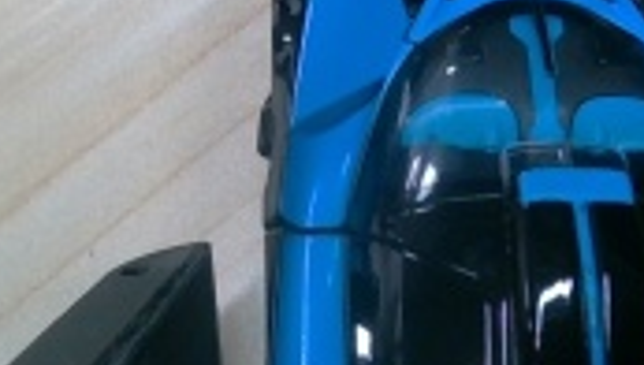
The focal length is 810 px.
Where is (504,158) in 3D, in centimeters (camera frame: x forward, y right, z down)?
(8.0, 1.8, -0.2)

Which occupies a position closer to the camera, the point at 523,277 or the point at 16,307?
the point at 523,277

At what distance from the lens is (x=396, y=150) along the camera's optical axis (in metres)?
0.084

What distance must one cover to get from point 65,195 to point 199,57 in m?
0.029

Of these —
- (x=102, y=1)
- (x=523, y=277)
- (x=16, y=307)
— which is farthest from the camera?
(x=102, y=1)

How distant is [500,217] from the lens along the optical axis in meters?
0.075

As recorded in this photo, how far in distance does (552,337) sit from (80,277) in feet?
0.229

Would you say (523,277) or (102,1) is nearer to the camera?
(523,277)

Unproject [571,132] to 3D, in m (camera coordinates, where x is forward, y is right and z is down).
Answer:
(0.081, 0.026, -0.005)

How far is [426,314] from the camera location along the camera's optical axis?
73mm

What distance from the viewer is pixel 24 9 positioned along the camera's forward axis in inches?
5.28

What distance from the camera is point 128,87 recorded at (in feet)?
0.417

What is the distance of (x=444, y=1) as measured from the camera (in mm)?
92

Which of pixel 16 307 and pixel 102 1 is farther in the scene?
pixel 102 1

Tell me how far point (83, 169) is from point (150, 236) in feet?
0.048

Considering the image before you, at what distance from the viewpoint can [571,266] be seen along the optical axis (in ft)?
0.235

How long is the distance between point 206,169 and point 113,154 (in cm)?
1.4

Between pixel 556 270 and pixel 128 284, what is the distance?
43mm

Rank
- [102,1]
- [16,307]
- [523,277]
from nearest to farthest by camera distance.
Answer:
[523,277]
[16,307]
[102,1]

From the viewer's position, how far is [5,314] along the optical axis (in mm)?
113

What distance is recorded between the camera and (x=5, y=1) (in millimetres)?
135

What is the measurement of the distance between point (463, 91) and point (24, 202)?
0.067m

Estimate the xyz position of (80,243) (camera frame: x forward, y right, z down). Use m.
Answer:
(0.117, -0.033, 0.009)
